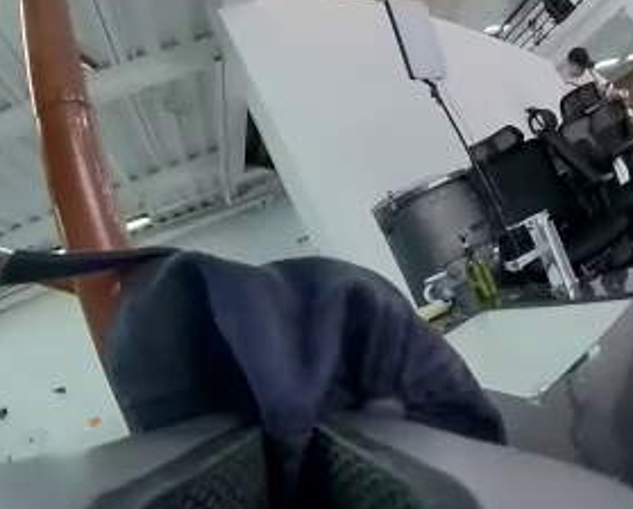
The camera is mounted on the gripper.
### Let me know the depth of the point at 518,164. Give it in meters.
1.922 m from the camera.

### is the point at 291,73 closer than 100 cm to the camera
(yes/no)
No.

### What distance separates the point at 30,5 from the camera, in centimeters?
Roughly 15.6 cm from the viewpoint.

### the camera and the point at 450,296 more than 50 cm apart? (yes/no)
Yes.

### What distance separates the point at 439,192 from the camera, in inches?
Around 74.7 in.

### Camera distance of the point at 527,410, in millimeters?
Its depth is about 375 mm.

